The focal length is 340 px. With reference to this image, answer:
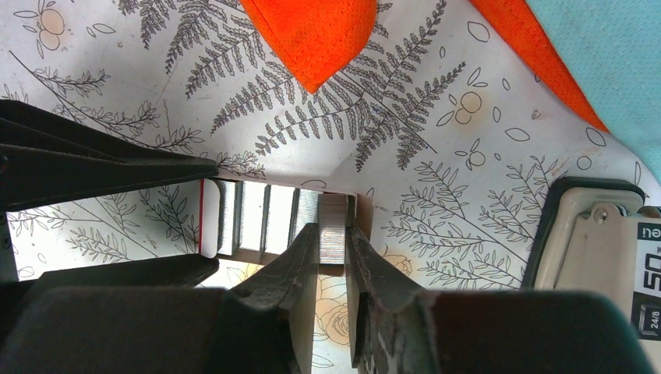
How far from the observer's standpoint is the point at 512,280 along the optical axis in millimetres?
162

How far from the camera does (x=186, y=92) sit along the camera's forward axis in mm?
145

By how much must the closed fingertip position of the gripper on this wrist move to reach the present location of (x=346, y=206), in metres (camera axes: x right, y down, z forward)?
(0.007, -0.011, 0.005)

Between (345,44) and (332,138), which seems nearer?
(345,44)

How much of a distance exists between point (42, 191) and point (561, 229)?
7.27 inches

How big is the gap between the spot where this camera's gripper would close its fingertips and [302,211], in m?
0.018

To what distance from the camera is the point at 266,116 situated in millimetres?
146

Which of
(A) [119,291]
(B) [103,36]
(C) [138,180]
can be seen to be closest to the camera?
(A) [119,291]

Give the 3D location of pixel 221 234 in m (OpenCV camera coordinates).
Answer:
(-0.053, 0.021, 0.161)

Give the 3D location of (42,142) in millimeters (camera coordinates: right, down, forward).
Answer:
(-97, -16, 111)

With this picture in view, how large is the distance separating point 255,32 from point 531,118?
0.119m

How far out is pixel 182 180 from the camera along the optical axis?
0.439ft

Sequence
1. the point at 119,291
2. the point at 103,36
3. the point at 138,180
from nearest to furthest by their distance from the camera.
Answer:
the point at 119,291, the point at 138,180, the point at 103,36

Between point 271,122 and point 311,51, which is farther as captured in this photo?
point 271,122

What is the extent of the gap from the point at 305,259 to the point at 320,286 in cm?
7.5

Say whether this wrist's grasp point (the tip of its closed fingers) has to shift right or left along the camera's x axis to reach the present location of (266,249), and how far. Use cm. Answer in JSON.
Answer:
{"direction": "left", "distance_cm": 3.1}

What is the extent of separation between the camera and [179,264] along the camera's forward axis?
15.2 cm

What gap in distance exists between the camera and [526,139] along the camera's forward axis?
142mm

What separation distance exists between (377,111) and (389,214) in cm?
4.7

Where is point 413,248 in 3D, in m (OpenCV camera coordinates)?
(0.038, 0.028, 0.160)

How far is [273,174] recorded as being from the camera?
15.4 cm

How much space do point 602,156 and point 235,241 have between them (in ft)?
0.548

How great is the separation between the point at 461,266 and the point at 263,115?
0.379ft

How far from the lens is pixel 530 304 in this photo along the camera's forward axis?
0.032 m

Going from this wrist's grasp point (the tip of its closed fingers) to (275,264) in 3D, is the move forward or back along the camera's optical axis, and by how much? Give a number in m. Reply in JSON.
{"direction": "back", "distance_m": 0.053}

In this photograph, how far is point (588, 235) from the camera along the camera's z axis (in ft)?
0.428
